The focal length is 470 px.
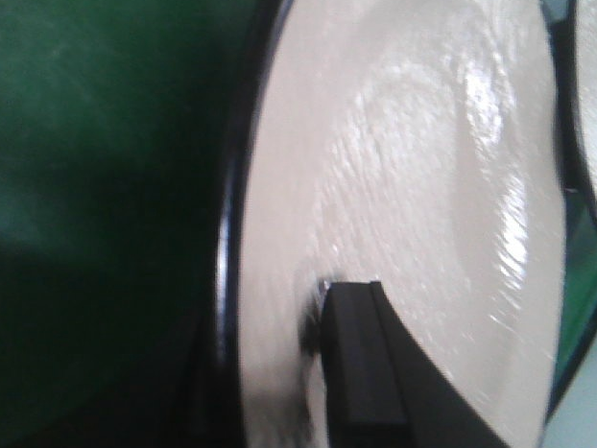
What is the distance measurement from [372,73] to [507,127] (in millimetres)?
91

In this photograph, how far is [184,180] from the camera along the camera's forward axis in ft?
0.424

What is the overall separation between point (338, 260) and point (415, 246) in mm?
42

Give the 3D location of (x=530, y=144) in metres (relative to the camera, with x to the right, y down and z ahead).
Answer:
(0.103, -0.036, 0.213)

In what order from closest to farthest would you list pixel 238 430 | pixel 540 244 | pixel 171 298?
pixel 238 430, pixel 171 298, pixel 540 244

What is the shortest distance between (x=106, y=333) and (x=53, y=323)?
0.012 metres

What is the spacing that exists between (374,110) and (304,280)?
0.056 metres

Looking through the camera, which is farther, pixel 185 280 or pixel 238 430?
pixel 185 280

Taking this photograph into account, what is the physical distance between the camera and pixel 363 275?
137 millimetres

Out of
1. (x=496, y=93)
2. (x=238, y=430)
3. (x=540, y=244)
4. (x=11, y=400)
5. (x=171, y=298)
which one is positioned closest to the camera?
(x=238, y=430)

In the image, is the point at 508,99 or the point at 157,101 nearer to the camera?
the point at 157,101

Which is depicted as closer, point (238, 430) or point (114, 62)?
point (238, 430)

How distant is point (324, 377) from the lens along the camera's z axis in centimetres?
9.4

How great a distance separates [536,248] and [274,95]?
6.78 inches

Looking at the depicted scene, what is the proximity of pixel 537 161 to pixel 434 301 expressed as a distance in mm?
96

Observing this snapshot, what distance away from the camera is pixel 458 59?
165 mm

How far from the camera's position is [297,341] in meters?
0.103

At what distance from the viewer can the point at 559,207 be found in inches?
9.28

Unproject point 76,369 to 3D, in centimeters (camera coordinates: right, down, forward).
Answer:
(-5.1, 3.3, 10.9)

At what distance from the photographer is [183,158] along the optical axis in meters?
0.127

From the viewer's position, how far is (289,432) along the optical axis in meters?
0.093

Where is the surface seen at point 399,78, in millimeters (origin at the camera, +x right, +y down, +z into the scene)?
(31, -44, 142)

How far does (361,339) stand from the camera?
8.5cm
